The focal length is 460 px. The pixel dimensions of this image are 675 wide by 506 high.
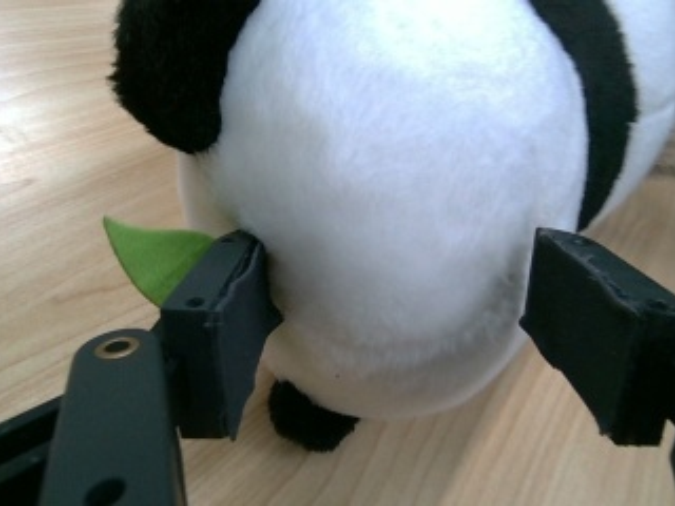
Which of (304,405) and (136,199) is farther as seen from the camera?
(136,199)

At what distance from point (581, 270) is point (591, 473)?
0.14m

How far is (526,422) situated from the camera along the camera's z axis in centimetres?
17.9

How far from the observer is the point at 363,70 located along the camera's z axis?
0.09 m

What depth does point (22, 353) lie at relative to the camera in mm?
147

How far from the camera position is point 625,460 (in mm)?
181

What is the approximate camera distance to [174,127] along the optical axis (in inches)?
3.46

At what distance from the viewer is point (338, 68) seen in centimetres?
8.9

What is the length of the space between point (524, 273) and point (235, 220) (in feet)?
0.21

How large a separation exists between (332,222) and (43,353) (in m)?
0.12

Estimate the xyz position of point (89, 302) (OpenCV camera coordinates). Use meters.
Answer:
(-0.087, 0.018, 0.164)

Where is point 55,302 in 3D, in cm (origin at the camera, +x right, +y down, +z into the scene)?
(-9.7, 1.7, 16.1)

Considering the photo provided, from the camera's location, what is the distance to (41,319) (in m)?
0.16

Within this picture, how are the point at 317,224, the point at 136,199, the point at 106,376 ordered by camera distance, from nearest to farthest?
the point at 106,376 < the point at 317,224 < the point at 136,199

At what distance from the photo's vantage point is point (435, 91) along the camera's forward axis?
8.3cm

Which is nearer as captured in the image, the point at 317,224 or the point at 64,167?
the point at 317,224

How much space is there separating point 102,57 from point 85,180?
0.10 metres
